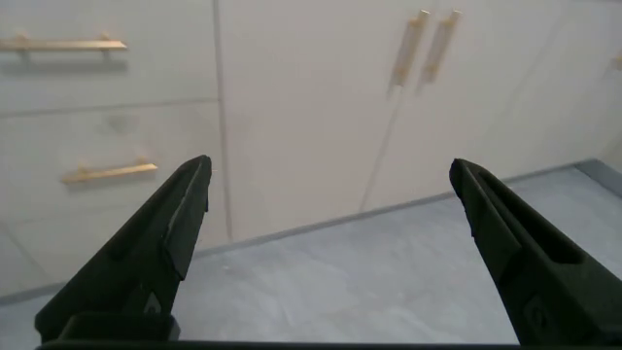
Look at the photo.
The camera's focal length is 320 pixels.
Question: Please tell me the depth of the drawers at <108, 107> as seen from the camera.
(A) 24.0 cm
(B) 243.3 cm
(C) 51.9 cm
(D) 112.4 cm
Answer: (C) 51.9 cm

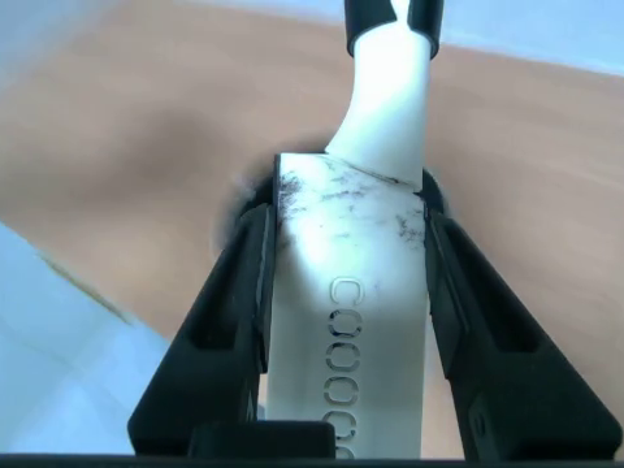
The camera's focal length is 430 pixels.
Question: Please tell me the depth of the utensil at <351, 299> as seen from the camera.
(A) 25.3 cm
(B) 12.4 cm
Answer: (B) 12.4 cm

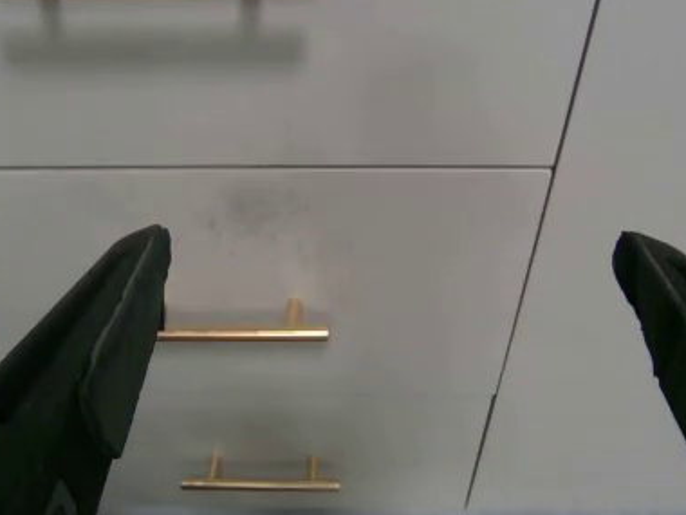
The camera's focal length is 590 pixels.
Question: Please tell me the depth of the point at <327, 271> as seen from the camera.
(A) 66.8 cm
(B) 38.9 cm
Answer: (B) 38.9 cm

